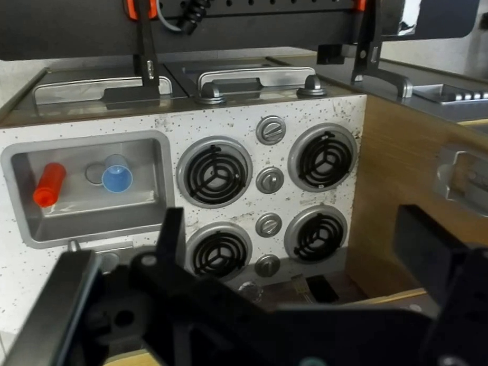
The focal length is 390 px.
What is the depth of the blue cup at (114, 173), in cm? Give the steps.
True span ≈ 4.4 cm
Opposite edges: (103, 173), (131, 173)
Apparent span = 131 − 103 = 28 px
Distance from the camera = focal length × true span ÷ apparent span = 390 × 4.4 ÷ 28 = 61.3 cm
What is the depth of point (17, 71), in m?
1.03
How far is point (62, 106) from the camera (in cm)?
65.5
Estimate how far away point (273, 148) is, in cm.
65.6
